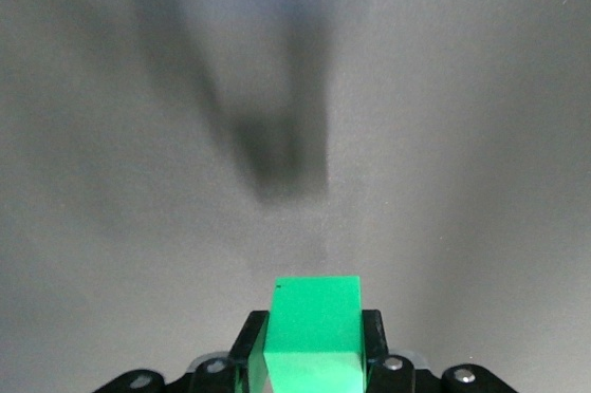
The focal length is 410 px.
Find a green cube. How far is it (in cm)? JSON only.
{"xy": [313, 348], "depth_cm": 14.0}
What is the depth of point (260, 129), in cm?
18.7
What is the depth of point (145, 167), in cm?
19.0
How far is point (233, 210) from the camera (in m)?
0.212
